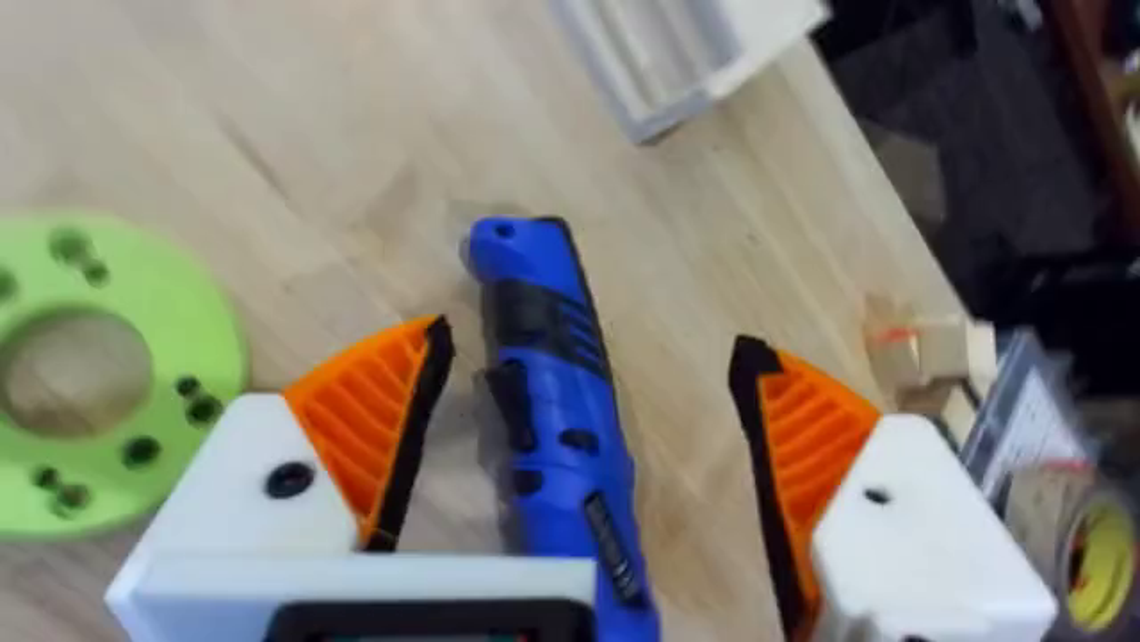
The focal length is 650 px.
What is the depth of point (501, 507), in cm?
26.4
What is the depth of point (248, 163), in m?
0.226
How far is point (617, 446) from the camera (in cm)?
25.2
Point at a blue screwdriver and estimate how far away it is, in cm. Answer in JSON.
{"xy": [537, 295], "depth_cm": 24.5}
